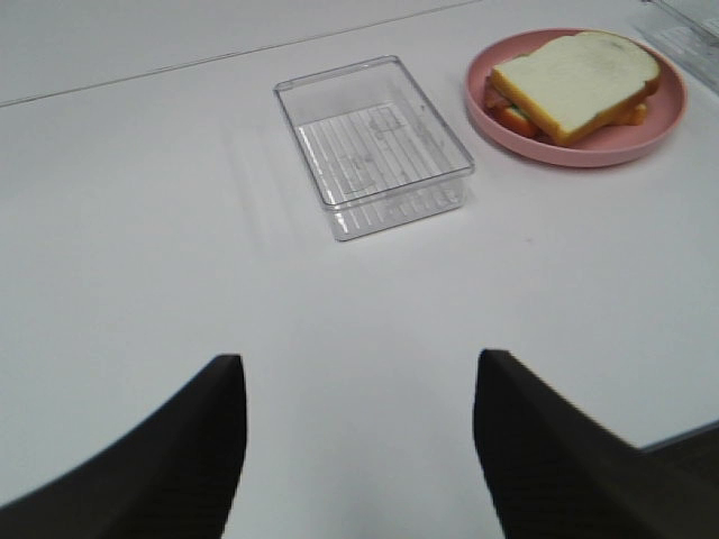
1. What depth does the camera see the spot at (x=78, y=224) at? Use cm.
It's about 51.1cm away.
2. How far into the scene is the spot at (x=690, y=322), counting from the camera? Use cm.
Looks like 40.4cm.
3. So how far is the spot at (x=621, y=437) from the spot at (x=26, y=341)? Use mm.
They're about 430mm apart.
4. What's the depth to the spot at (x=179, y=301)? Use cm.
That's 44.5cm.
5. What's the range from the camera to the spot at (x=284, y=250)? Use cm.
47.5cm.
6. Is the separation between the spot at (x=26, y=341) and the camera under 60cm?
Yep.
